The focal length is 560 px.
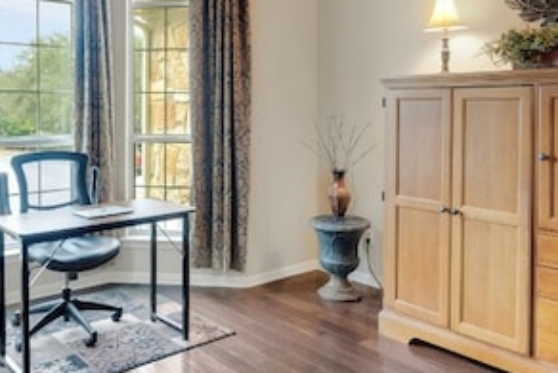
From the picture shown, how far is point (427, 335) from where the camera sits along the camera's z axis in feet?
10.5

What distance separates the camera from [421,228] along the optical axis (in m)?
3.18

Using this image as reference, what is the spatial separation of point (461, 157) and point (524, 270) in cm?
60

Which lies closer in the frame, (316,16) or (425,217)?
(425,217)

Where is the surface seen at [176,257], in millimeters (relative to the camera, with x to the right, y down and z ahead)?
(-764, 503, 4168)

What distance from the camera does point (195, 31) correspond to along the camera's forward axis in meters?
3.84

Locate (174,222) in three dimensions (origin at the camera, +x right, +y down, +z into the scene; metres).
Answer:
(-0.79, 0.26, 4.21)

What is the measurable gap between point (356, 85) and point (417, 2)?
2.45 feet

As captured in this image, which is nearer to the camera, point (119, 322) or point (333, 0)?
point (119, 322)

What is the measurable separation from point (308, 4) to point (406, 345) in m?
2.55

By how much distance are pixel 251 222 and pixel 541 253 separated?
2.01m

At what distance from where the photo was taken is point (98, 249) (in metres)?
3.09

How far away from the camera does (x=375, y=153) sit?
4.13m

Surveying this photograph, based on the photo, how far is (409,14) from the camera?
379cm

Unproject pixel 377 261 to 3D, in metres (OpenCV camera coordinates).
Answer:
(0.70, 0.52, 4.25)

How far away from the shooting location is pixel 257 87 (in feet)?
13.3

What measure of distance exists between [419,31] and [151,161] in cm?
215

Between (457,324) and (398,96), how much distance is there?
124 centimetres

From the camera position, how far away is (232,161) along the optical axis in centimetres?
398

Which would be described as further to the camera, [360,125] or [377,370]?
[360,125]

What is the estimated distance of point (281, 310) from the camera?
3.74m
